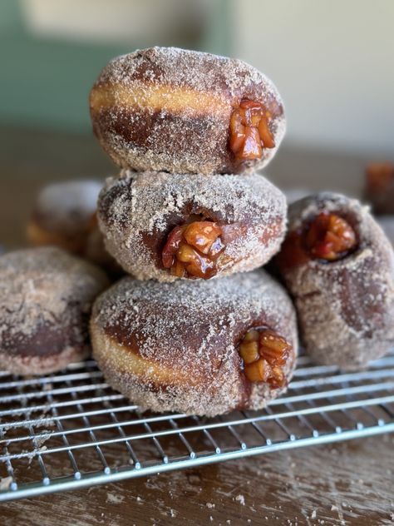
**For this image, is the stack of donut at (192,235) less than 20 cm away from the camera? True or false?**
false

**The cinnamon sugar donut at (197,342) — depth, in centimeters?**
32.9 cm.

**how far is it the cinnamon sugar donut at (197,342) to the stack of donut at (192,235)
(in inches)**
Roughly 1.8 in.

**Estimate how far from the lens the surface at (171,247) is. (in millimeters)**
It's 319 mm away.

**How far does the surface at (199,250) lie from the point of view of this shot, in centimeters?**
The surface at (199,250) sits about 31.5 cm away.

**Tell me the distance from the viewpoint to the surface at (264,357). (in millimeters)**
Roughly 327 mm.

